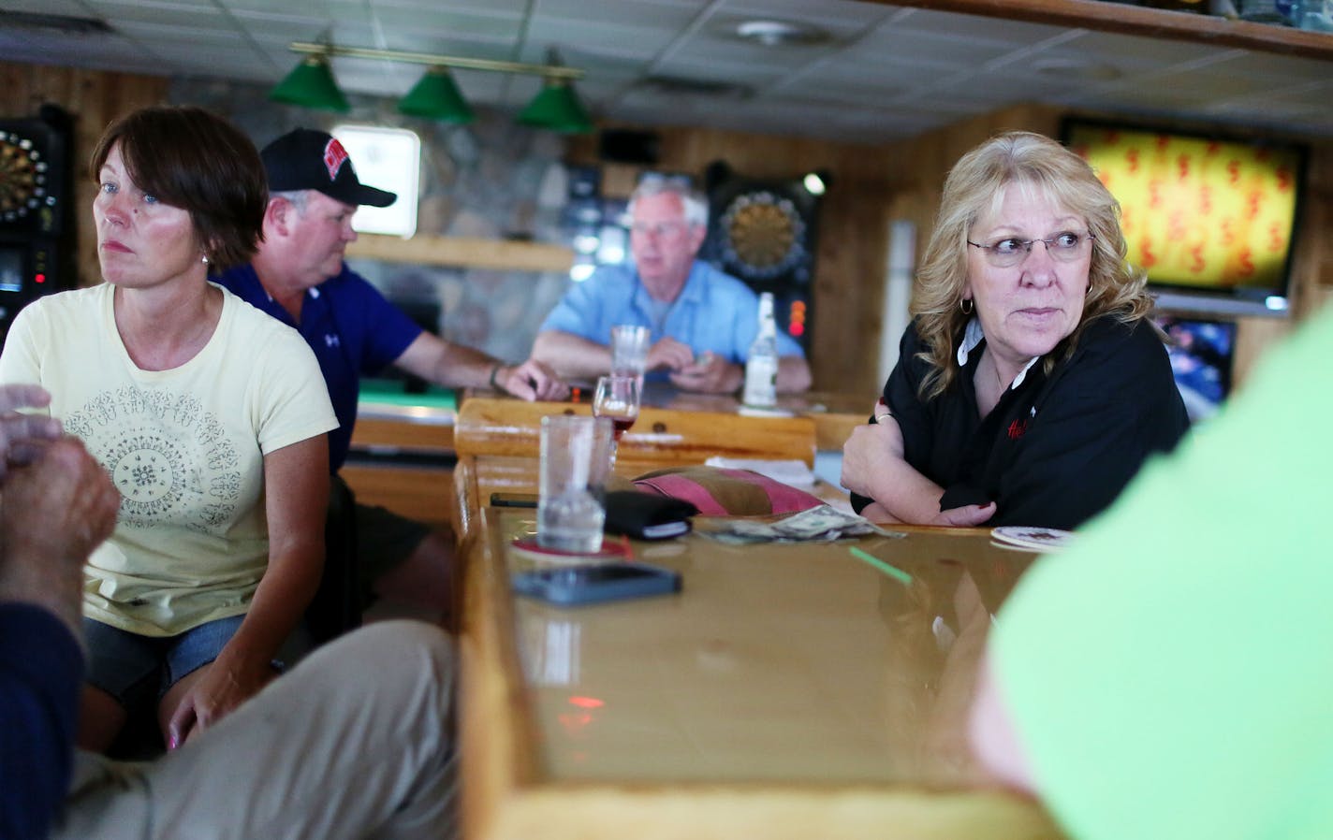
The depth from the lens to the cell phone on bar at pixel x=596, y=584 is 1.60m.
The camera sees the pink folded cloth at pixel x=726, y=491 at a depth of 2.14m.
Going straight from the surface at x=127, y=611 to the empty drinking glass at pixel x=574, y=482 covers 0.69m.
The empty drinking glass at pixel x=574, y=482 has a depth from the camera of 1.71m.
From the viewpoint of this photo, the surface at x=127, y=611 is 2.07m away.
